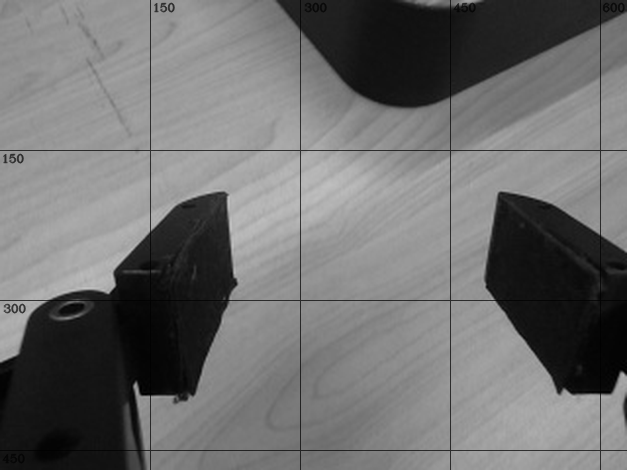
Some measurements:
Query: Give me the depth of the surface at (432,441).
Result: 167 mm
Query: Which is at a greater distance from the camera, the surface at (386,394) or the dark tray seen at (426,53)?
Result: The dark tray seen at (426,53)
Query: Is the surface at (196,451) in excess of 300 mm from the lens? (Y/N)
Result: N
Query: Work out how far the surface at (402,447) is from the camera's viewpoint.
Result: 166 mm
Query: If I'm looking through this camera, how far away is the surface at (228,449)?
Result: 165 mm
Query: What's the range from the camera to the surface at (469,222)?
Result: 207 mm
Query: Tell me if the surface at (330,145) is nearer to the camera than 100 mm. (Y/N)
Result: N
